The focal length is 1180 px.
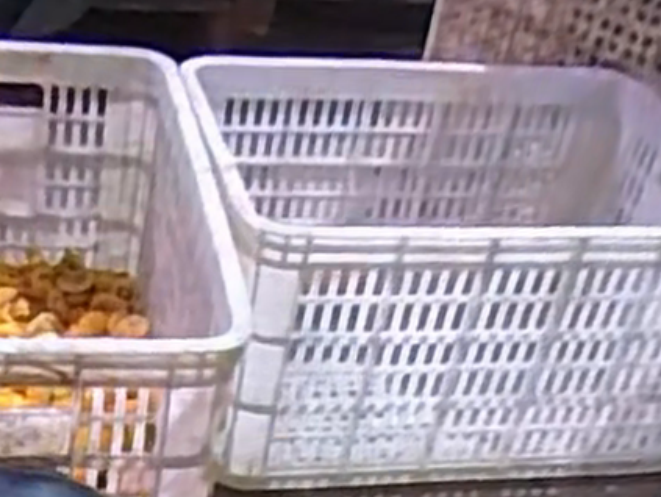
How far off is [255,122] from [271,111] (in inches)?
0.76

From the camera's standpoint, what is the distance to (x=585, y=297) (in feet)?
3.47

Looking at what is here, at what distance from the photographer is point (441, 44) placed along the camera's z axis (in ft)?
4.95

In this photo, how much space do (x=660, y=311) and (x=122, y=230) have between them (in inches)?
21.51

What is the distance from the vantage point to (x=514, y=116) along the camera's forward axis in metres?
1.30

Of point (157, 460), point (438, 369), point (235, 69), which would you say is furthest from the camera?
point (235, 69)

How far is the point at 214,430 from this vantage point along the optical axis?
2.849 ft

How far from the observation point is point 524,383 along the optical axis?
1.11 m

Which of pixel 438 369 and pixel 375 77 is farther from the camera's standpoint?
pixel 375 77

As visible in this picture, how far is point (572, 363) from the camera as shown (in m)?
1.10

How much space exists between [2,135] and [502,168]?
1.771ft

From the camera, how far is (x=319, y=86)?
4.049ft

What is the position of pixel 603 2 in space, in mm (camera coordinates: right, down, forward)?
(283, -256, 1318)

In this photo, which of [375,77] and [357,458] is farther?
[375,77]

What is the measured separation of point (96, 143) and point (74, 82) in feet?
0.24

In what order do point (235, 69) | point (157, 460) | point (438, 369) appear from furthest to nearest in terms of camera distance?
point (235, 69)
point (438, 369)
point (157, 460)

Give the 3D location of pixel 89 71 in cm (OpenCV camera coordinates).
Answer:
(-23.8, -17.5, 116.5)

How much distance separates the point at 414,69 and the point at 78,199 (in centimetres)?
37.6

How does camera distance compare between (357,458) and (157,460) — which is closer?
(157,460)

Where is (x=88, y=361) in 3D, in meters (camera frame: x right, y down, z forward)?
(-0.165, 0.077, 0.789)

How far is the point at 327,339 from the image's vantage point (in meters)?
1.02

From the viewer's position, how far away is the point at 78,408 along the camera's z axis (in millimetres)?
818

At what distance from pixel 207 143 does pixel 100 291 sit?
25.5cm
